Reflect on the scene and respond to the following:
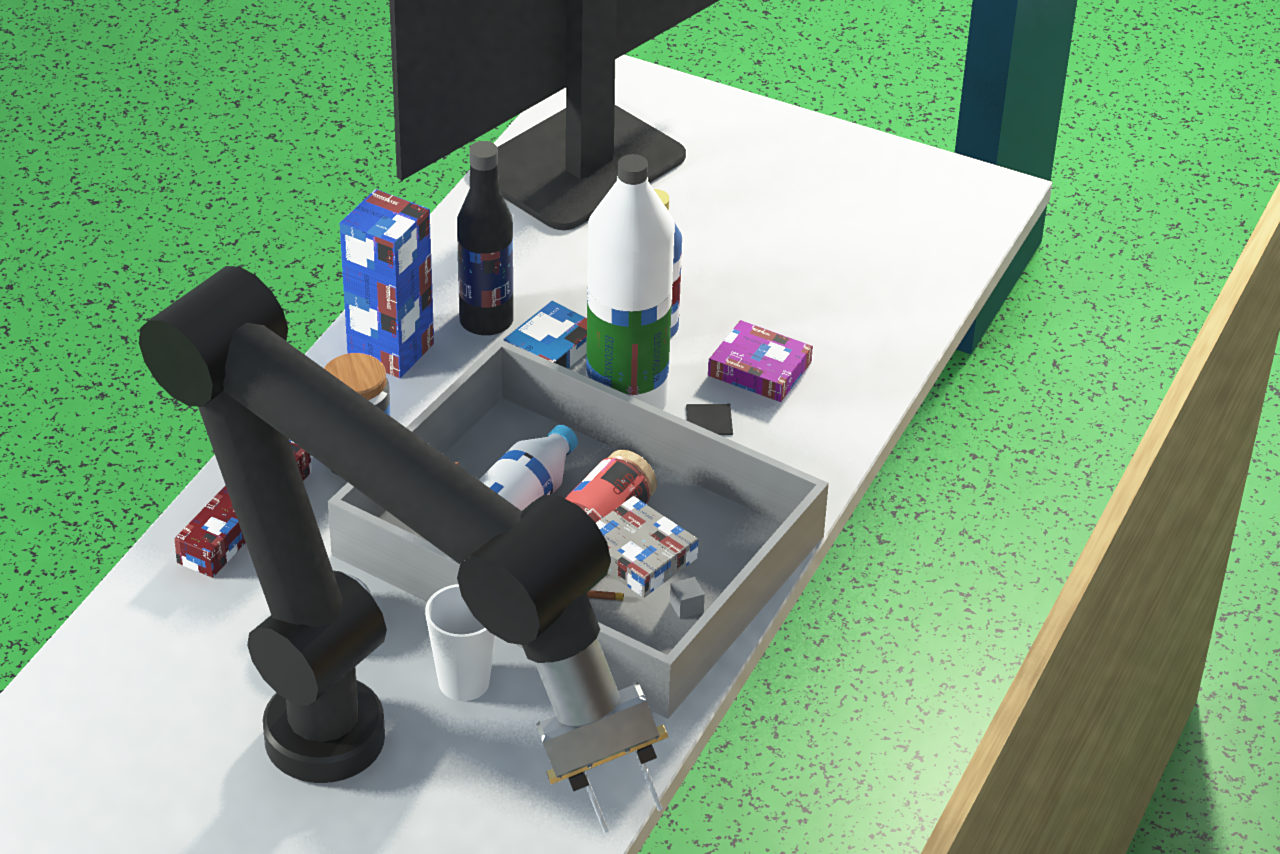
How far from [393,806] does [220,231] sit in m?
2.017

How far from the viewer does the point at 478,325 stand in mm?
3142

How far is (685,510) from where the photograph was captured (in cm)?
294.5

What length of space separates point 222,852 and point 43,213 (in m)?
2.134

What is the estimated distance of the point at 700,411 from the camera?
3.061m

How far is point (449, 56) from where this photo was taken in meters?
3.103

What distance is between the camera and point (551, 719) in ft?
7.887

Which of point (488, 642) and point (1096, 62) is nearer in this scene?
point (488, 642)

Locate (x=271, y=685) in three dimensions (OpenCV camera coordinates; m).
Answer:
(-0.336, 0.236, 2.615)

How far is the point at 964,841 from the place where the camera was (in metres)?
2.482

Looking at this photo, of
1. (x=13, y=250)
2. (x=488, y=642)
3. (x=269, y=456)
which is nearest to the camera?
(x=269, y=456)

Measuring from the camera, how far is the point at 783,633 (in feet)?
12.730

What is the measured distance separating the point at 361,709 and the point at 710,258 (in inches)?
31.78

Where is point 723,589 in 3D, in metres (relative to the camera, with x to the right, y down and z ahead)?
(0.083, 0.162, 2.862)

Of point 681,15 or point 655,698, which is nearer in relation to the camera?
point 655,698

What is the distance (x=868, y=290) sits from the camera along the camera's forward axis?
10.575ft

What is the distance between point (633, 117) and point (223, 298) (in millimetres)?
1110

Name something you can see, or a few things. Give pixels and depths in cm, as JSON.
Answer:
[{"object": "box", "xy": [760, 360], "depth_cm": 309.0}, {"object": "tile", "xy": [711, 417], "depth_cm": 305.4}]
